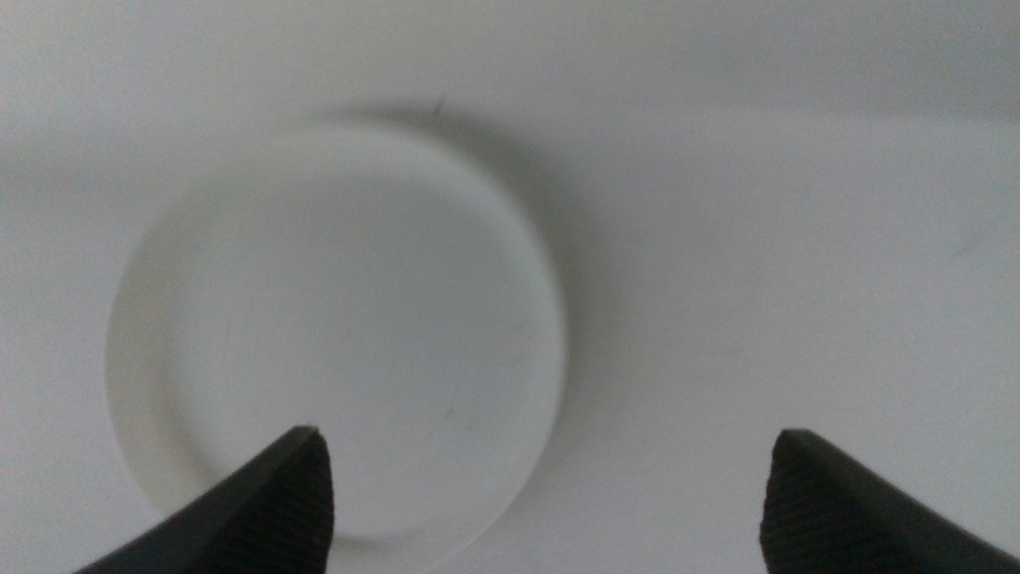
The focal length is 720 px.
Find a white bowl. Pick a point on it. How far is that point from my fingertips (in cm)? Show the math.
Where the fingertips would meet: pixel (550, 478), depth ≈ 11.9 cm
White bowl: pixel (333, 345), depth ≈ 29.9 cm
Forward = object depth - fingertip depth = 29.9 - 11.9 = 18.0 cm
Right of the fingertips ≈ -8.0 cm
Down from the fingertips ≈ -0.7 cm
Straight-line distance = sqrt(forward^2 + right^2 + down^2) = sqrt(18.0^2 + (-8.0)^2 + (-0.7)^2) = 19.7 cm
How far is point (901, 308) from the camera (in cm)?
26.9
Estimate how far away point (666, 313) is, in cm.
28.2
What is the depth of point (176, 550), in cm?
7.8
